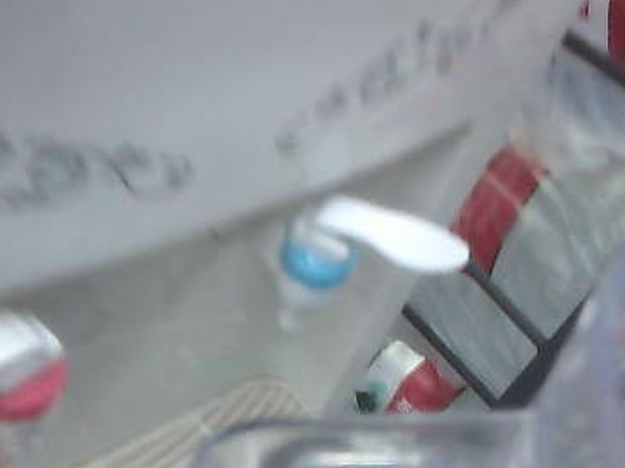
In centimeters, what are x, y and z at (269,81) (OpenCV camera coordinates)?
(-1.0, -3.6, 18.3)

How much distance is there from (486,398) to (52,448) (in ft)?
1.316

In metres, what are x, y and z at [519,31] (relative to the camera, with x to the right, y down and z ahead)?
(0.063, -0.062, 0.243)

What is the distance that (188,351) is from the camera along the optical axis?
0.365 meters

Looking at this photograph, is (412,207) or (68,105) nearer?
(68,105)

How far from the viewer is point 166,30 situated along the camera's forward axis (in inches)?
6.03

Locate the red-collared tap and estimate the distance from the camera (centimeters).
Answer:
[19, 393], 19.8 centimeters

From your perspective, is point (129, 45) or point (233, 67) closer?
point (129, 45)

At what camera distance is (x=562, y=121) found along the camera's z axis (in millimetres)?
554

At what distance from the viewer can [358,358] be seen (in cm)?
40.7

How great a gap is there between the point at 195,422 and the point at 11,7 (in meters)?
0.322

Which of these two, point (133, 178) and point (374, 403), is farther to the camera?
point (374, 403)

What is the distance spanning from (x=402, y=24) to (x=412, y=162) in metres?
0.092

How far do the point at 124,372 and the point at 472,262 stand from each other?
34.4 centimetres

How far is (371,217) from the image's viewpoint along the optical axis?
0.247m

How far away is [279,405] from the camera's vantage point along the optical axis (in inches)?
17.25

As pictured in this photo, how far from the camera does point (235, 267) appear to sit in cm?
33.1

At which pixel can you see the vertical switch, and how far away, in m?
[393, 234], 0.245 m

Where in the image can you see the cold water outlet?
(317,264)

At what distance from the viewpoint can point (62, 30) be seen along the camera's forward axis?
0.139 m
